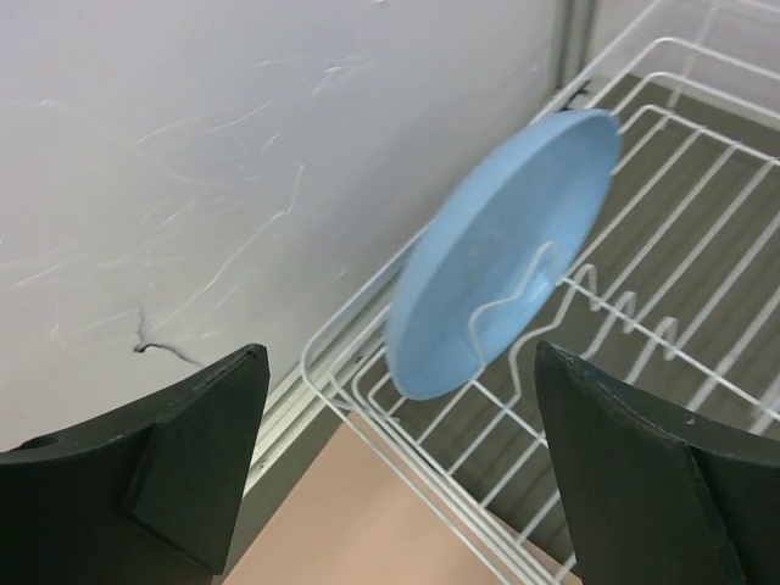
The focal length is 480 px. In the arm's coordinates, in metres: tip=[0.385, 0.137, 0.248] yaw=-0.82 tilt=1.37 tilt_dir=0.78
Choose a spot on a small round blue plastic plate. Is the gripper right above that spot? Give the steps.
Small round blue plastic plate: at (500, 256)
Going straight down, the gripper lands at: (448, 465)
Error right in the picture ≈ 0.046 m
Error up in the picture ≈ 0.115 m
Picture right, in the arm's axes = (cos(yaw), sin(yaw)) = (cos(-0.82), sin(-0.82)) = (0.682, -0.731)
Picture up, in the arm's axes = (-sin(yaw), cos(yaw)) = (0.731, 0.682)
Move = error right · picture right + error up · picture up = 0.046 · (0.682, -0.731) + 0.115 · (0.731, 0.682) = (0.115, 0.045) m
New position = tip + move = (0.385, 0.137) + (0.115, 0.045) = (0.500, 0.182) m
Length of the move = √(0.115² + 0.045²) = 0.123 m
Lined up (within 0.02 m)? 0.123 ≥ 0.02, so no
